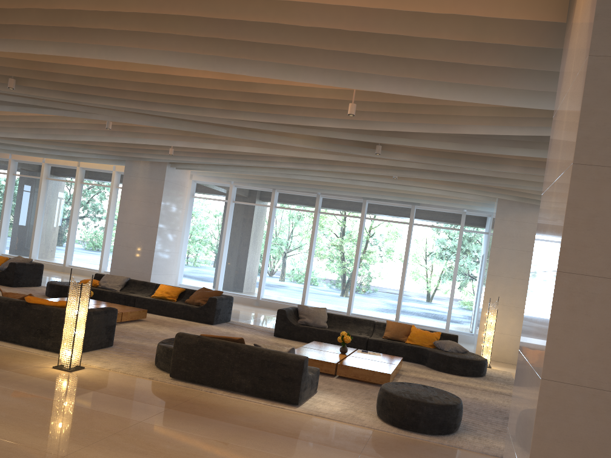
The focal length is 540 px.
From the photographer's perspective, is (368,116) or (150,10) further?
(368,116)

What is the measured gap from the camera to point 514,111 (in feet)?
20.3

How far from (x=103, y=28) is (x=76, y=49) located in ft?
1.64

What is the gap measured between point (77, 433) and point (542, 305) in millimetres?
3810

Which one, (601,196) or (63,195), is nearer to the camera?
(601,196)

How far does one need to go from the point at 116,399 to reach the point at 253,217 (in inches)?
436

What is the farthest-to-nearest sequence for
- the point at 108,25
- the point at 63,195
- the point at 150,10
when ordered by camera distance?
the point at 63,195
the point at 108,25
the point at 150,10

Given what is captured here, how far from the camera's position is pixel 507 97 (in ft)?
17.5

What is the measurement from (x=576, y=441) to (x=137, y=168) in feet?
44.0

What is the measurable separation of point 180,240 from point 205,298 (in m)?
4.19

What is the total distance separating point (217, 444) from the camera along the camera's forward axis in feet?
15.2

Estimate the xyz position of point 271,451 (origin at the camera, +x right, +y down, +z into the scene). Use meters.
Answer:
(-0.30, 1.96, 4.64)

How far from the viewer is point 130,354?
24.6 feet

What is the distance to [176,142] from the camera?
1089cm

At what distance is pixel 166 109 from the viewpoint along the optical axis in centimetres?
796

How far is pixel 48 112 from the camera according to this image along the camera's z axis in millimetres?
9573

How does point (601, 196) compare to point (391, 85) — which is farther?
point (391, 85)

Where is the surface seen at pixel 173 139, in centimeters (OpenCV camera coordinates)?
(-258, -176, 1076)

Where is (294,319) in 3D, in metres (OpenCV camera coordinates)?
(-0.22, 1.86, 10.94)

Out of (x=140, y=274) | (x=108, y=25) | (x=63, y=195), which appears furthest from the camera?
(x=63, y=195)

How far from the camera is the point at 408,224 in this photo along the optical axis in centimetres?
1504

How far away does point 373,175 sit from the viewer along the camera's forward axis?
1149 cm

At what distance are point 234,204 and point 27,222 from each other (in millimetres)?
7615
